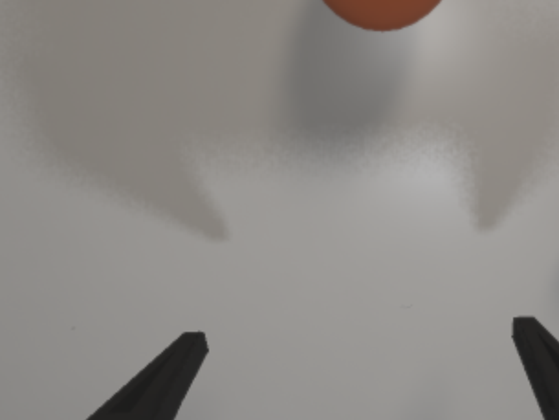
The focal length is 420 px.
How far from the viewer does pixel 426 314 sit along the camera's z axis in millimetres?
136

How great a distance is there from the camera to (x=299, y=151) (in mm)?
120

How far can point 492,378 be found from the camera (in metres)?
0.142

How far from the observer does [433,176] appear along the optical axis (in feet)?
0.371

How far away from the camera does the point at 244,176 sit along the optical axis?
127 millimetres

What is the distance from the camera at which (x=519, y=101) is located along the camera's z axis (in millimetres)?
97

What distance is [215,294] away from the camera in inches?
5.91
